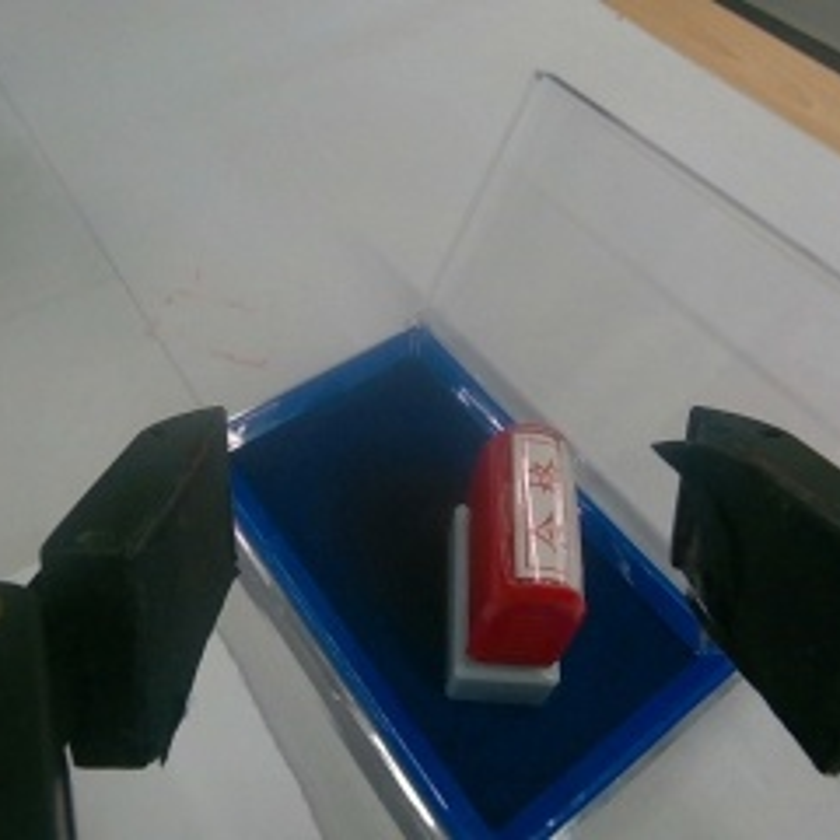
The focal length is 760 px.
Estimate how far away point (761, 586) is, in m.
0.084
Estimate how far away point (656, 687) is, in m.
0.181
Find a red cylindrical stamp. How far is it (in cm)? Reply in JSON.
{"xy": [526, 502], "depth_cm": 14.9}
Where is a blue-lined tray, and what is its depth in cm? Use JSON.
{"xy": [355, 449], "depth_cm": 21.6}
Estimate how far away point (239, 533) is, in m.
0.201
